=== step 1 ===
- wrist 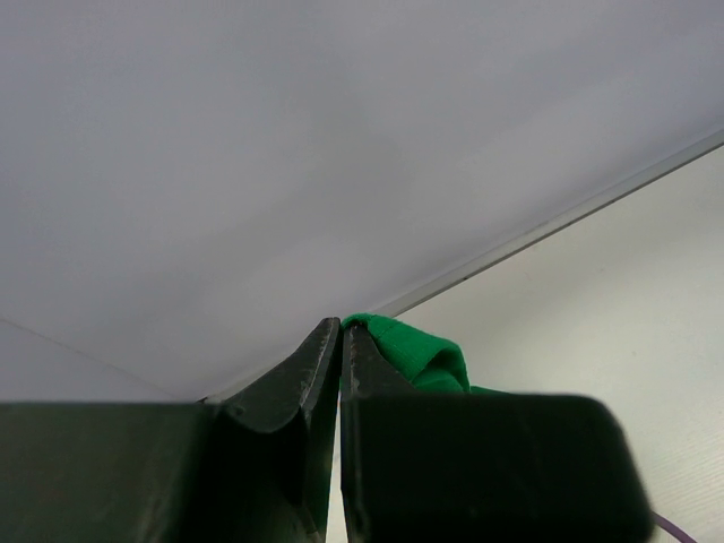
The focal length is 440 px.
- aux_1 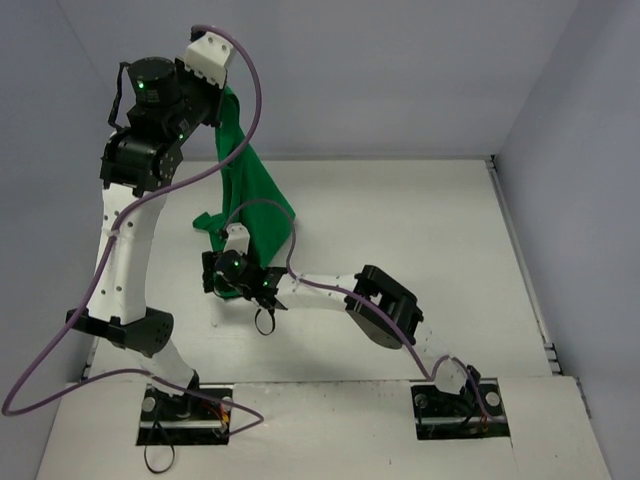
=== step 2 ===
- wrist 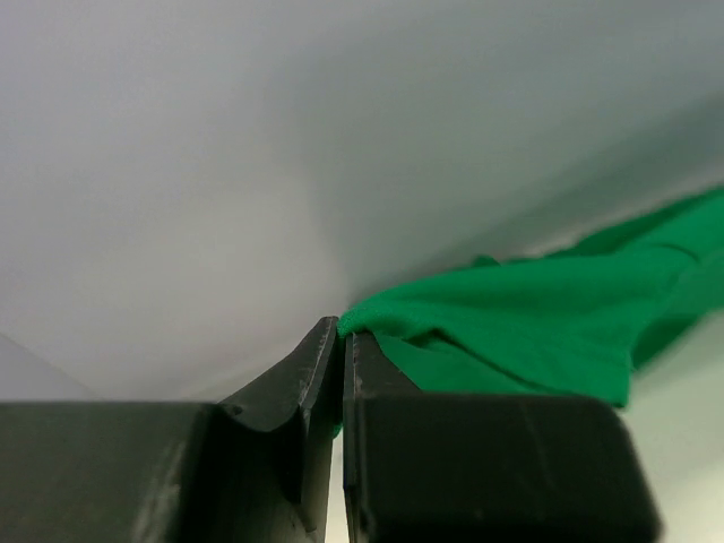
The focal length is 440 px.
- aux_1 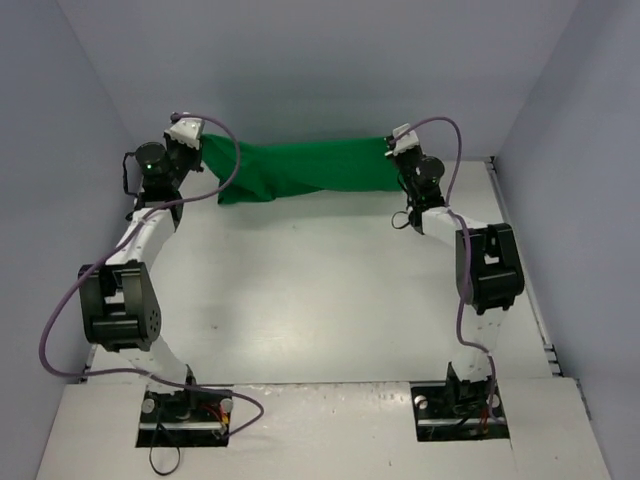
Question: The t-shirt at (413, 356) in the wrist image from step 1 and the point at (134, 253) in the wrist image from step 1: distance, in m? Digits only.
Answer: 0.491

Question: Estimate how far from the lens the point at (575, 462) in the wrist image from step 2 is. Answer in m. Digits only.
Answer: 0.032

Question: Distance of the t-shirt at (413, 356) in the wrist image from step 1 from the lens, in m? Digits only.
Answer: 0.117

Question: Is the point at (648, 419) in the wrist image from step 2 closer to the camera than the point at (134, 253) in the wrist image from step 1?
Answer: yes

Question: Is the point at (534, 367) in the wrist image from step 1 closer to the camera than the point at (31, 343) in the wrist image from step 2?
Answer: no

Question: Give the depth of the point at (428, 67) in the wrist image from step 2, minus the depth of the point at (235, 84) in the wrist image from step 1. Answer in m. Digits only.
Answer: -0.080

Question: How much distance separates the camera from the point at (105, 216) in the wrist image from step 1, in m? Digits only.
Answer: 0.471

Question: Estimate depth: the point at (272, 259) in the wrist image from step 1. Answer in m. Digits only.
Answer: 0.597

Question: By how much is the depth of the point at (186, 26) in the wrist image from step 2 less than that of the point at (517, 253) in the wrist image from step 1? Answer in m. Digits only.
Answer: 0.437

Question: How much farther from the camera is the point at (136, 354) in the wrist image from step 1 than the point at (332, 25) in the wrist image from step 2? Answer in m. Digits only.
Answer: 0.352

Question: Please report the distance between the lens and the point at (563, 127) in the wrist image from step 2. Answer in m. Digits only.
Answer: 0.408

